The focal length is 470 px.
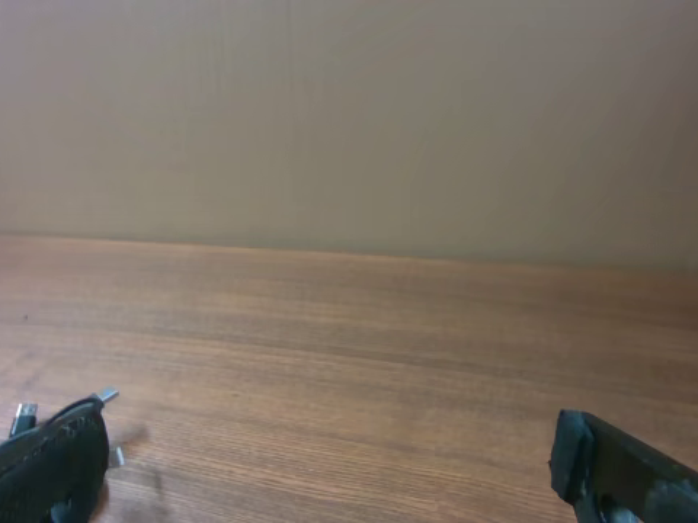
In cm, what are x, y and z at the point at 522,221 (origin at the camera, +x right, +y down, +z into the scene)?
(22.1, -5.1, 60.6)

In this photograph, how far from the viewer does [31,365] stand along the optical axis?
0.44 metres

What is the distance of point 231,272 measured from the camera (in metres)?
0.61

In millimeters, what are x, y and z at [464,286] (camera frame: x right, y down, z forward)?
(136, 30, 559)

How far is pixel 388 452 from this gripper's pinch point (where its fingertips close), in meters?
0.26

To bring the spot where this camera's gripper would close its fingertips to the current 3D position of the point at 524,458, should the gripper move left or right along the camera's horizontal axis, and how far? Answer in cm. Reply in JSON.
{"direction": "right", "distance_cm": 12.3}

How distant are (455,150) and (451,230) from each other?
0.11 metres

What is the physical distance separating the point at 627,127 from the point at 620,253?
0.16m

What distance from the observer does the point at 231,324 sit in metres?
0.50

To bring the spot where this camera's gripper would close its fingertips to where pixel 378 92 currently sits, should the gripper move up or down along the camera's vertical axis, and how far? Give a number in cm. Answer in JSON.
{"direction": "up", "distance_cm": 24.1}

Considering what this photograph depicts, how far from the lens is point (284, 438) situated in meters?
0.35

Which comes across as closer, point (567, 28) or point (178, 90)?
point (567, 28)

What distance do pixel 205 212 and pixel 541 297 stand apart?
0.47 meters

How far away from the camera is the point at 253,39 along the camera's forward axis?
0.58 metres

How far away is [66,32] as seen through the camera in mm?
621

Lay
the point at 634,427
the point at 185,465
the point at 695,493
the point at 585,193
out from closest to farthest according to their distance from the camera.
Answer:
the point at 695,493 < the point at 185,465 < the point at 634,427 < the point at 585,193

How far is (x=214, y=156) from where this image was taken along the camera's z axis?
0.65 metres

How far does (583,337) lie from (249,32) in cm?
51.2

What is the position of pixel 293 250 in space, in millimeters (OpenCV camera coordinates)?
(-80, -16, 671)

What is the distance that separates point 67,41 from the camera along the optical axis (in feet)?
2.05

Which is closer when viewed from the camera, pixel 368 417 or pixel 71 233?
pixel 368 417

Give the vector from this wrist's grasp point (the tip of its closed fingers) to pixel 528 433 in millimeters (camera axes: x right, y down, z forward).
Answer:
(134, 92, 253)

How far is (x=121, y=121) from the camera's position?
0.66 m

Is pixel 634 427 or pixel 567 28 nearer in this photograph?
pixel 634 427

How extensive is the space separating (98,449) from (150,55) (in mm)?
642

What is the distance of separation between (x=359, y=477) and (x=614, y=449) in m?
0.27

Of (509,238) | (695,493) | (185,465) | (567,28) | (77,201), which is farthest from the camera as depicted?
(77,201)
